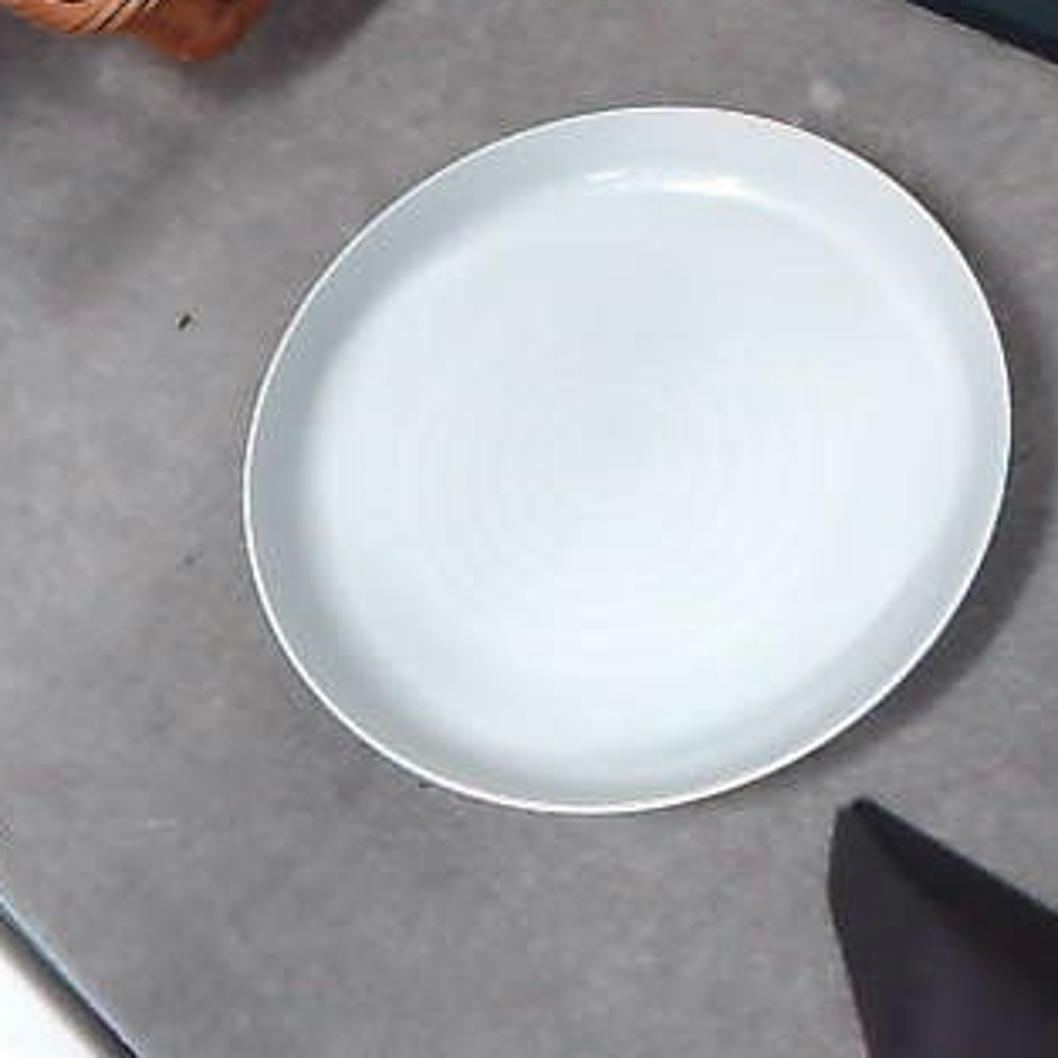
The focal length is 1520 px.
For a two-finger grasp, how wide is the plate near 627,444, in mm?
186

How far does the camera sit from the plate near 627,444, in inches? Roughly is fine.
15

